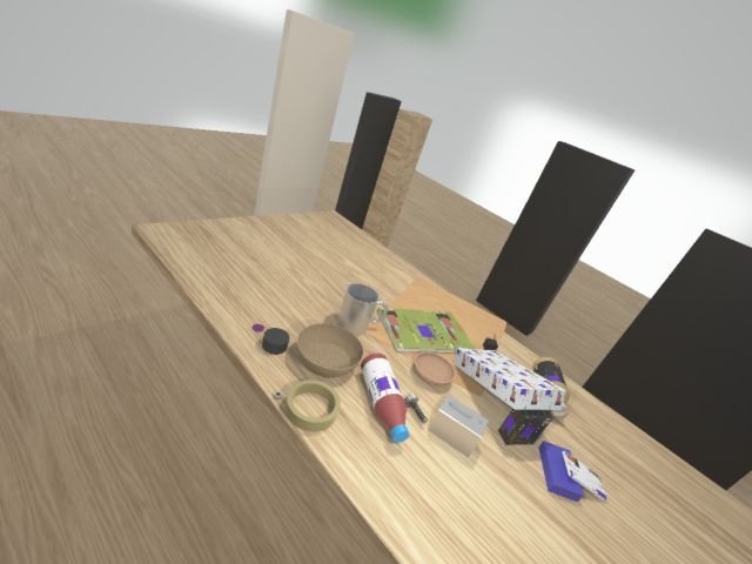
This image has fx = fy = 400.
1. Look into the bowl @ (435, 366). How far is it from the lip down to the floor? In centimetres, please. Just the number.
2
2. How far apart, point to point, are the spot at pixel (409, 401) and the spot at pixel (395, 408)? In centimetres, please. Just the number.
7
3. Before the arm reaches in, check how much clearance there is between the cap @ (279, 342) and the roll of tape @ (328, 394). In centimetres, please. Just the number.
10
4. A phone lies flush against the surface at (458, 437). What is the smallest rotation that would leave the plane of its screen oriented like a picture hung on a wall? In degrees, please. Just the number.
0
